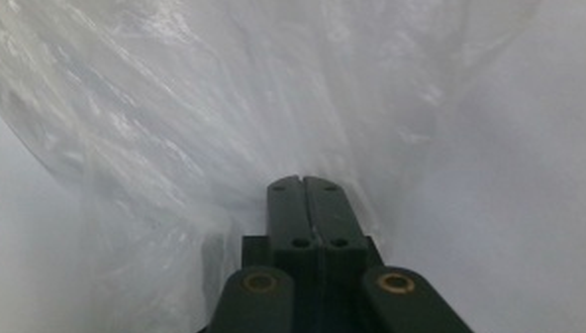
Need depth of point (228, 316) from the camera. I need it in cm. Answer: Approx. 6.0 centimetres
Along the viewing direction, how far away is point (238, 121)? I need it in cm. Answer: Approx. 12.9 centimetres
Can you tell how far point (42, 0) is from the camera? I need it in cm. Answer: Approx. 13.3 centimetres
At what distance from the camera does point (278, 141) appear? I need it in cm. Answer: Approx. 12.8 centimetres
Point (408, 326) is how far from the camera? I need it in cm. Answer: Approx. 6.2 centimetres
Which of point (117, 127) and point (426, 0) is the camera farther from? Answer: Point (426, 0)
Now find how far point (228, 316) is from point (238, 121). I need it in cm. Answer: Approx. 7.7 centimetres
